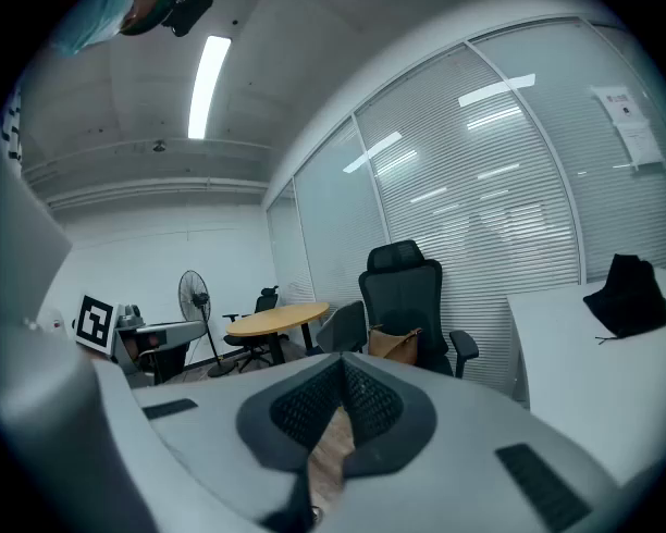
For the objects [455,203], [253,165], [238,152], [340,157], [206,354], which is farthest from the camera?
[253,165]

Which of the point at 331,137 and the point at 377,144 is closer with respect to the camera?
the point at 377,144

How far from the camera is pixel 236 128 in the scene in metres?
2.081

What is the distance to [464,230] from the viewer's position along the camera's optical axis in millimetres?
751

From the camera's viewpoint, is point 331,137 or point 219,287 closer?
point 331,137

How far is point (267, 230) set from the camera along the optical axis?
2.909 metres

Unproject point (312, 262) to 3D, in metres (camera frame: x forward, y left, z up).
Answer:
(1.893, 0.233, 0.044)

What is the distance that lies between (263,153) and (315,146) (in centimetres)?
170.6

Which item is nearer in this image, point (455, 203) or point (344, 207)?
point (455, 203)

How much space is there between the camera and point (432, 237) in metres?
0.896

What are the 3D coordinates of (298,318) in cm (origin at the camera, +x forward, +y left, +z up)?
(128.8, 28.0, -41.9)

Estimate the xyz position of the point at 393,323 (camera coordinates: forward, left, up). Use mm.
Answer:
(945, -371, -354)

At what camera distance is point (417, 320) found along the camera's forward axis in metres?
0.869

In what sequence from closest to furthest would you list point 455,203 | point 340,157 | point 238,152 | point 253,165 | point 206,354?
point 455,203 < point 340,157 < point 206,354 < point 238,152 < point 253,165

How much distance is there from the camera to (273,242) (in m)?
2.730

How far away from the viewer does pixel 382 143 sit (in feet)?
3.442

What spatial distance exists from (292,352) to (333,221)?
6.421 ft

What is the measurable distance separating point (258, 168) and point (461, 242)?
138.37 inches

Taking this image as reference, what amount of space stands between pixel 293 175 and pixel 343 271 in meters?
1.467

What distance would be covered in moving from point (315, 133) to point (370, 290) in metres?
1.815

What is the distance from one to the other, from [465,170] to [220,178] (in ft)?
10.016

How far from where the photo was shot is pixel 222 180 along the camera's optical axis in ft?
7.186

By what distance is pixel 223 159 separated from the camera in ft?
8.125
